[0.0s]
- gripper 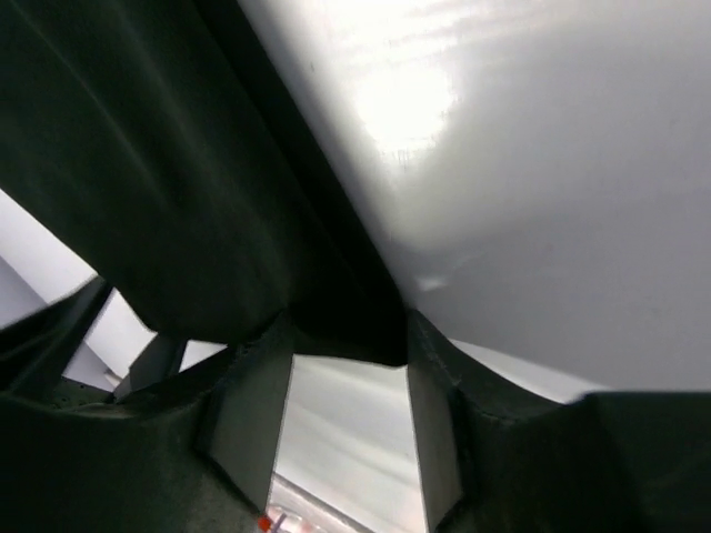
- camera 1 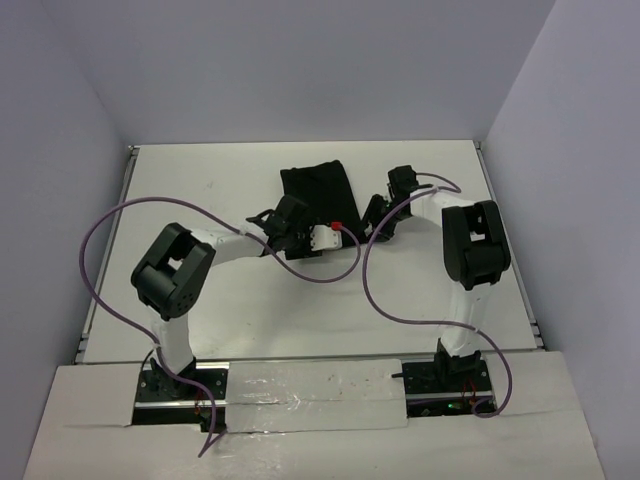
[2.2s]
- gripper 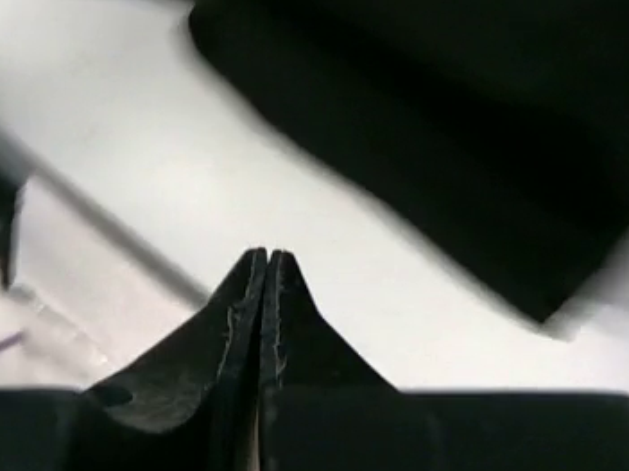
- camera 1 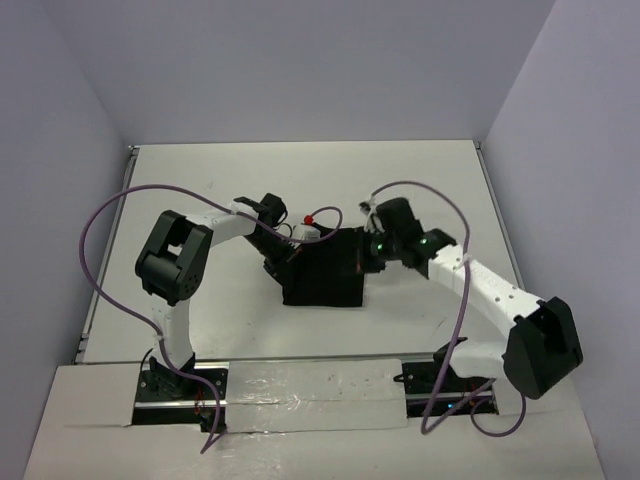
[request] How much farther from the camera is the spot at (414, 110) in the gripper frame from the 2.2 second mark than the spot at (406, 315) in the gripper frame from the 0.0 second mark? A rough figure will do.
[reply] 120 mm
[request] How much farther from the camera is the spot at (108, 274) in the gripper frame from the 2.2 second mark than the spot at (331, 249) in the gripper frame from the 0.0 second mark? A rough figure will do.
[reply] 293 mm
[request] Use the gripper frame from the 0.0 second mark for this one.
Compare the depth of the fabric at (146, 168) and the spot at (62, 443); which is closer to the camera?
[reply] the spot at (62, 443)
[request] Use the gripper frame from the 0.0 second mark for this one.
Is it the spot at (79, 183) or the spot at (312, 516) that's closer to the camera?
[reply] the spot at (79, 183)
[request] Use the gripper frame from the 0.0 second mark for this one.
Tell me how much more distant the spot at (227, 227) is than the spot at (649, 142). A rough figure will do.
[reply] around 78 mm
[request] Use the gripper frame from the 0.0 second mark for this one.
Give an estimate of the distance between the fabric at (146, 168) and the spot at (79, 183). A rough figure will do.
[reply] around 53 mm
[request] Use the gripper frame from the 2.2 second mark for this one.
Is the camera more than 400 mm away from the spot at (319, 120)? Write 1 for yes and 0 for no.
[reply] 0
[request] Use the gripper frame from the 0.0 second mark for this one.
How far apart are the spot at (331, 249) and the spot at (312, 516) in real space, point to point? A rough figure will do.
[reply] around 470 mm
